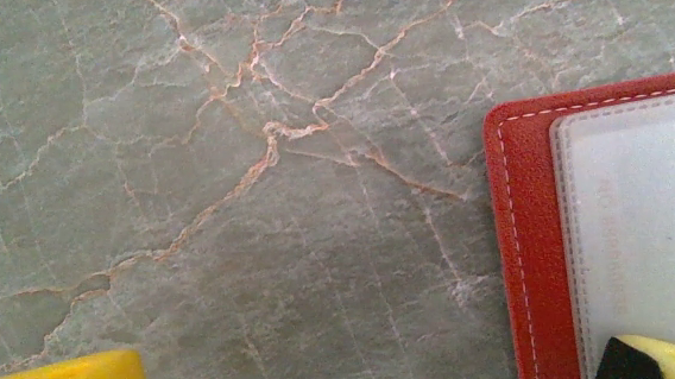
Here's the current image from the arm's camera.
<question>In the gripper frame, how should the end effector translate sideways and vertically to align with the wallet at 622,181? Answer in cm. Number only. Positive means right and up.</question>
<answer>[4.7, 3.4]</answer>
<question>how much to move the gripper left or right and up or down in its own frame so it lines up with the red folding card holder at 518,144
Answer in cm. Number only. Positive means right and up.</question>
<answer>[3.0, 3.8]</answer>
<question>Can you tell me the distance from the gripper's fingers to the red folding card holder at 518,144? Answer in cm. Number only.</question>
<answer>5.3</answer>
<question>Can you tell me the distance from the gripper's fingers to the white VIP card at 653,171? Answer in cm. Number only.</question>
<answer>6.5</answer>
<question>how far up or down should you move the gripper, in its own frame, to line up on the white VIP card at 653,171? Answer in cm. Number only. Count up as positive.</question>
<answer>3.6</answer>
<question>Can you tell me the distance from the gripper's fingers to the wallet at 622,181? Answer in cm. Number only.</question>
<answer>6.0</answer>
